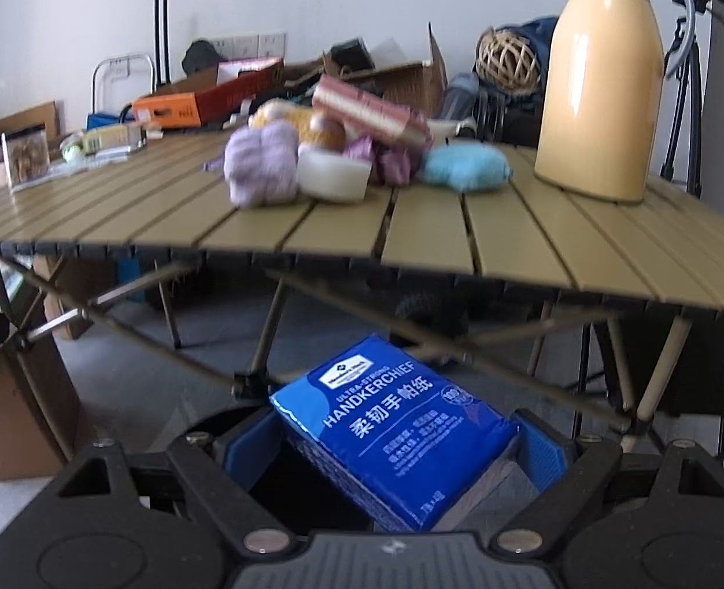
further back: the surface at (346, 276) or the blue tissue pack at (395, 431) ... surface at (346, 276)
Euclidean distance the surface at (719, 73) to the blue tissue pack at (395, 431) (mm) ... 2571
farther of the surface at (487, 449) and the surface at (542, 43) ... surface at (542, 43)
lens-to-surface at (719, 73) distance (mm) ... 1432
